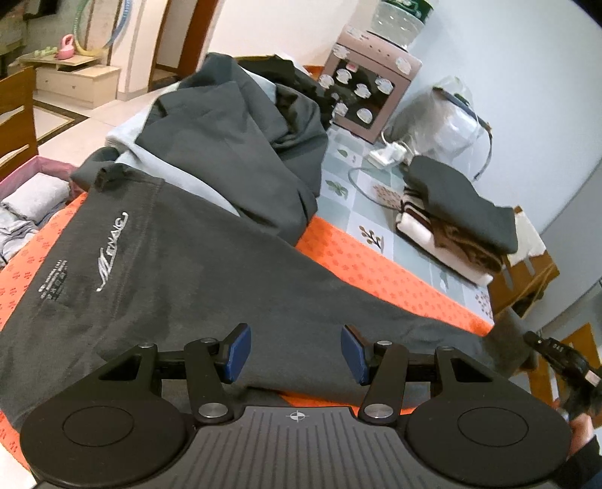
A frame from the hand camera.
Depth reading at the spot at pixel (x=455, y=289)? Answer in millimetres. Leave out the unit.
531
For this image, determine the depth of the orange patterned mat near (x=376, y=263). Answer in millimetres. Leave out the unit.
471
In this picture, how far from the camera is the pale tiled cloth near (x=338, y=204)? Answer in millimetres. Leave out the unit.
552
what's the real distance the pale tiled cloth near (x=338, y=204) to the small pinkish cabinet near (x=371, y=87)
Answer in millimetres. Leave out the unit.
531
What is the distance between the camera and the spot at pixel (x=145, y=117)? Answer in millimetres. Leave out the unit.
416
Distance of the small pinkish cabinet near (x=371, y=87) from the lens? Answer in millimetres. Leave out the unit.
773
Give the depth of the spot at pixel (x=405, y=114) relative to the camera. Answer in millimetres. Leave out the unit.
942
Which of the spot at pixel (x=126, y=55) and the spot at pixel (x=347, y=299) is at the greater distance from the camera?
spot at pixel (x=126, y=55)
